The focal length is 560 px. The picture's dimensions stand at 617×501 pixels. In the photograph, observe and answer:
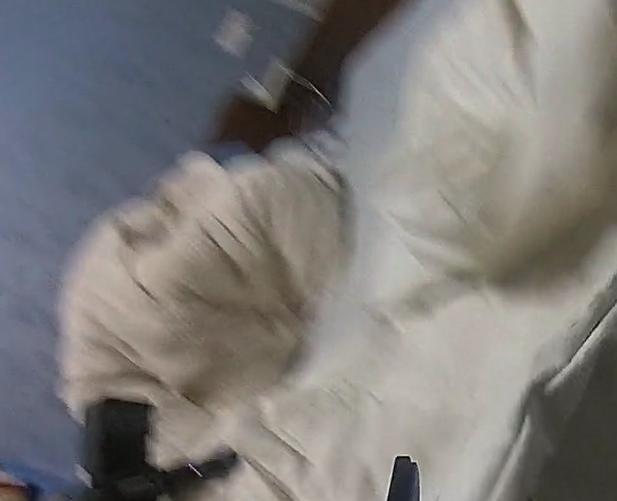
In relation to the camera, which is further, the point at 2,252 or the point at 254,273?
the point at 2,252

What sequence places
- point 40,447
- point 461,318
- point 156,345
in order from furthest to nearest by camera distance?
1. point 40,447
2. point 156,345
3. point 461,318

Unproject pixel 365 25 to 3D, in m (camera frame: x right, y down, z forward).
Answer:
(0.125, -0.628, 1.480)

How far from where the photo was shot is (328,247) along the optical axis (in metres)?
1.068

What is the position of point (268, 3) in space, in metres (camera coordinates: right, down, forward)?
(-0.210, -0.984, 2.110)

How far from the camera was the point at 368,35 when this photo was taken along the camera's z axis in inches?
59.77

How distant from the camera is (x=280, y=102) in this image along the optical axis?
1.865 metres

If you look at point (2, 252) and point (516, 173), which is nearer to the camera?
point (516, 173)

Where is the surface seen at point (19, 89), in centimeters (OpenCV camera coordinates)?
(-106.3, -59.7, 178.0)

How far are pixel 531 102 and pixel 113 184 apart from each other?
167.3 cm

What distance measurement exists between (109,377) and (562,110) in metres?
0.879

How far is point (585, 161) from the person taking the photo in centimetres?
28.8

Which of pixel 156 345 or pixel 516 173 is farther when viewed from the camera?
pixel 156 345

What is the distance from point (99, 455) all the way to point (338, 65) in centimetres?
146.0

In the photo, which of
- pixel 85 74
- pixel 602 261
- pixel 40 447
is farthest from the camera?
pixel 85 74

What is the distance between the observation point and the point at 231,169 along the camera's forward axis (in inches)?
44.92

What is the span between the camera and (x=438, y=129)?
1.347 feet

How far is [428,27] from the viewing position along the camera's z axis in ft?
3.484

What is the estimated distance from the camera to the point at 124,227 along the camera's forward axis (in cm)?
116.4

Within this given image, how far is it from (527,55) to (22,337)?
1.680 metres

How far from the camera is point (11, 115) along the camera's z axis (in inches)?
69.01

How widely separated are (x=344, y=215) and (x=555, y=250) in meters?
0.819

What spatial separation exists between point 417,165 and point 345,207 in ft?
2.473
